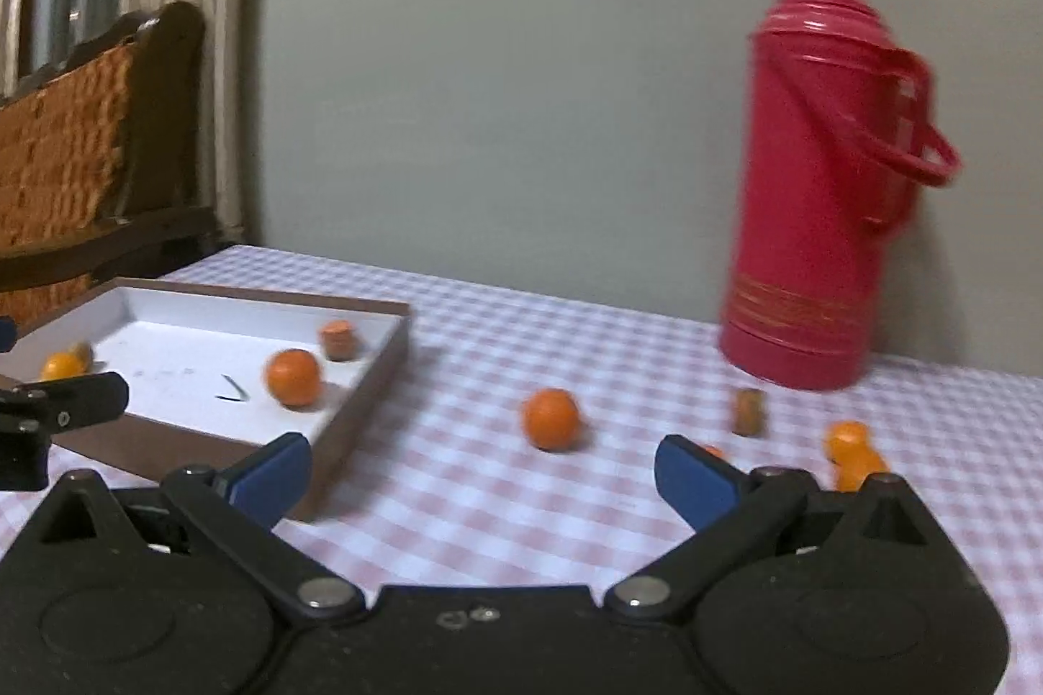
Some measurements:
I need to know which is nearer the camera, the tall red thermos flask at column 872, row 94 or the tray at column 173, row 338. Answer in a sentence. Looking at the tall red thermos flask at column 872, row 94 and the tray at column 173, row 338, what sits nearer the lens is the tall red thermos flask.
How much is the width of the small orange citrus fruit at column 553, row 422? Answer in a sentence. For the small orange citrus fruit at column 553, row 422, the width is 4 centimeters.
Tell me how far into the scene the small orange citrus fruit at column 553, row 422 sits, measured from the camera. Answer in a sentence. The distance between the camera and the small orange citrus fruit at column 553, row 422 comes out to 31 centimeters.
